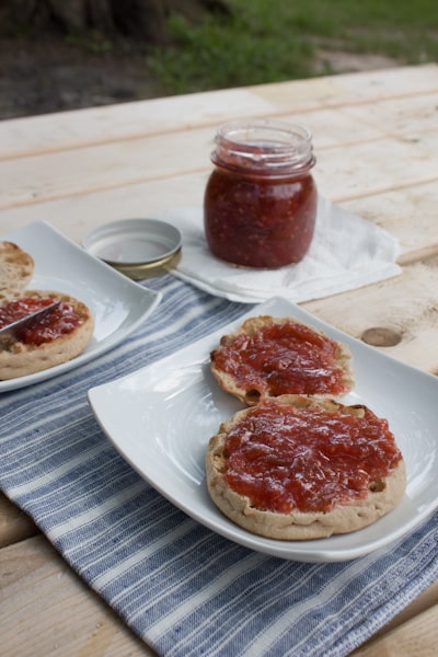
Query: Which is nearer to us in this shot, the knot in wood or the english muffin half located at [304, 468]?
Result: The english muffin half
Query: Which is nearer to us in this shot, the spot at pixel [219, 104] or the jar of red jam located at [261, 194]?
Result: The jar of red jam located at [261, 194]
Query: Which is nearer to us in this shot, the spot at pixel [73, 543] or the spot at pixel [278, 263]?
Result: The spot at pixel [73, 543]
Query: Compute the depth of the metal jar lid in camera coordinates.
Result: About 887 millimetres
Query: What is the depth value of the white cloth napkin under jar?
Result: About 855 millimetres
